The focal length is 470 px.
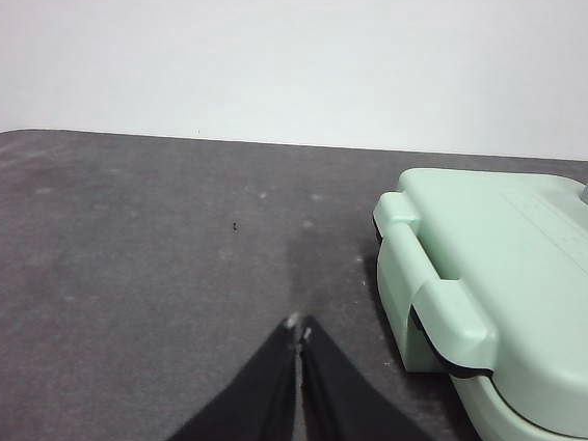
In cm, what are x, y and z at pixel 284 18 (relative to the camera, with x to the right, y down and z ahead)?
(-1.3, -27.7, 64.5)

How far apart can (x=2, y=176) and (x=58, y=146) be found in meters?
0.115

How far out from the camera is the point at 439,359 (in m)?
0.243

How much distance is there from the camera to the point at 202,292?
36.9cm

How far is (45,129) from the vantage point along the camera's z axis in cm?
69.0

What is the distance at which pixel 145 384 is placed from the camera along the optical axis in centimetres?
28.4

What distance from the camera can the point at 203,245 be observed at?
0.433 meters

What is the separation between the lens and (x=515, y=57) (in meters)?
0.691

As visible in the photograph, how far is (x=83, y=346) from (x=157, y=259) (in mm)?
109

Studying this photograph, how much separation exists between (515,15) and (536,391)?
623 millimetres

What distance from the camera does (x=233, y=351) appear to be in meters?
0.314

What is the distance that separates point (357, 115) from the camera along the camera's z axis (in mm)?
716

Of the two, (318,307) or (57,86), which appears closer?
(318,307)

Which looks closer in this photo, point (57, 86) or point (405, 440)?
point (405, 440)

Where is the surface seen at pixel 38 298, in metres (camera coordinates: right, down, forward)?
(-0.186, 0.057, 0.348)

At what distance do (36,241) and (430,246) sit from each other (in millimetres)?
332

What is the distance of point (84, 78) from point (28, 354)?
0.476 meters

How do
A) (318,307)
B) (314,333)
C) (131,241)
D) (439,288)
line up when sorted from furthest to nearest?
1. (131,241)
2. (318,307)
3. (439,288)
4. (314,333)

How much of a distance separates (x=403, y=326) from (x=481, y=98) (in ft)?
1.760

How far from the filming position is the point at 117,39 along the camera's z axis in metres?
0.643

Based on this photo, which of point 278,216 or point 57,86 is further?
point 57,86

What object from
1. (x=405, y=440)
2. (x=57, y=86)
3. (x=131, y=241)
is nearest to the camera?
(x=405, y=440)

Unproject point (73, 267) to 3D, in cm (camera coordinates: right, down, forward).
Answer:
(-17.9, 3.8, 38.7)
